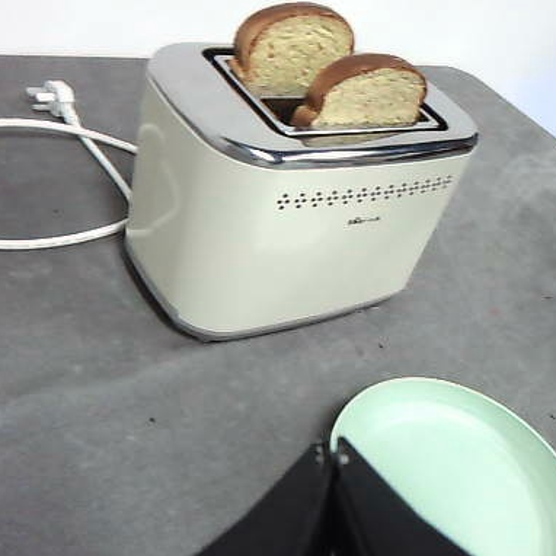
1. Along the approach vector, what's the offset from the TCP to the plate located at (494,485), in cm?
31.3
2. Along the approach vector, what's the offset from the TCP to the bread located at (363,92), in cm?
35.8
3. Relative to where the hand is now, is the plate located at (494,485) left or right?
right
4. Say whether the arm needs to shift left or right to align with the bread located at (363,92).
right
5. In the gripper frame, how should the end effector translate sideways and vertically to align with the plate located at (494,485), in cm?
right by 12.4, then down by 21.8
